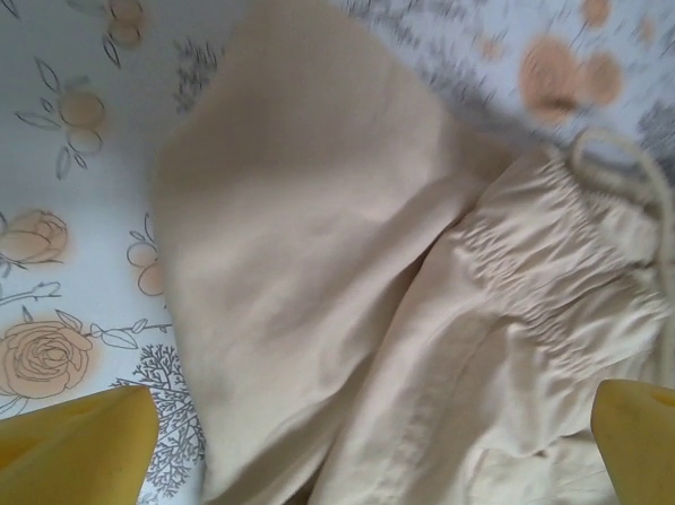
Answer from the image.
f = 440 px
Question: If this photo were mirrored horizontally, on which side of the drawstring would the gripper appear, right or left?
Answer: right

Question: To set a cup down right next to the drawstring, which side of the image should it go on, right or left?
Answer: right

